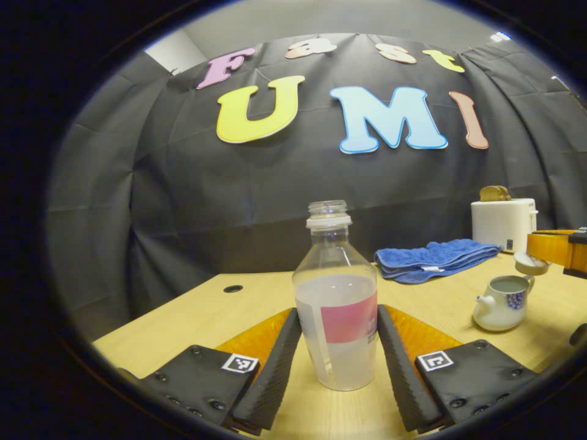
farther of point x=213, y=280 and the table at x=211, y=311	Point x=213, y=280
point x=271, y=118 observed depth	22.7 inches
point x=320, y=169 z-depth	21.8 inches
